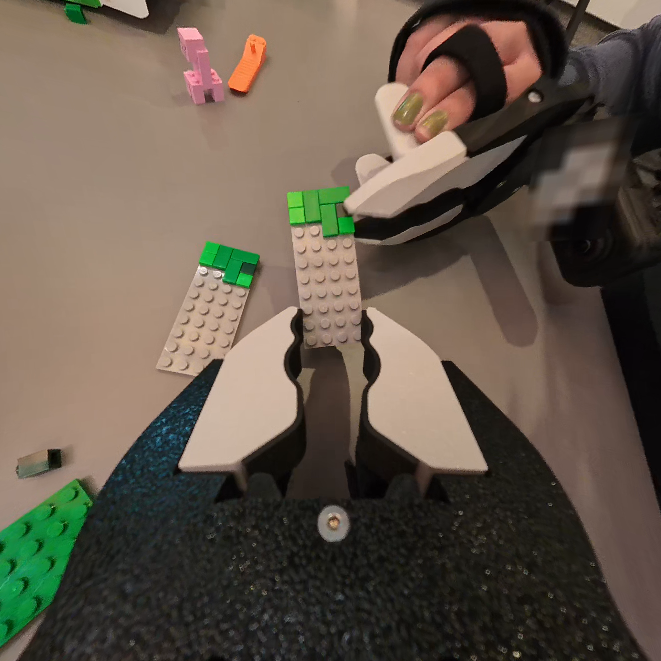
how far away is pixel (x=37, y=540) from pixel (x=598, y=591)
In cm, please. roughly 16.9 cm
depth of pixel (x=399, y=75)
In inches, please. roughly 6.8 in
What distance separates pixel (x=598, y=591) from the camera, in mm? roughly 45 mm
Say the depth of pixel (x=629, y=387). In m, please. roughly 0.204 m
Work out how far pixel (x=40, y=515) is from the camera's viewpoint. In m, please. roughly 0.106 m
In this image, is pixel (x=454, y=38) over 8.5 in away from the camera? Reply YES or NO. NO
